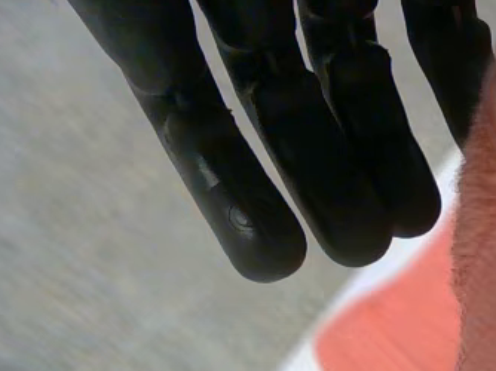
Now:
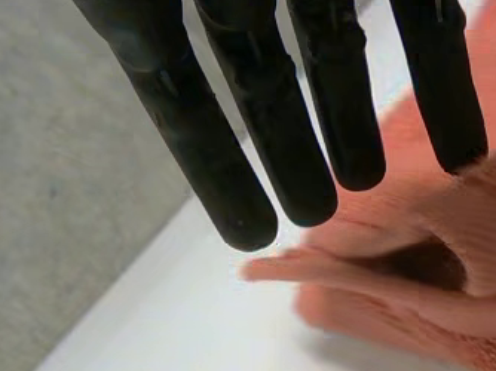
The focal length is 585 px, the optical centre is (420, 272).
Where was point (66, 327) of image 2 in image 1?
[328, 298]
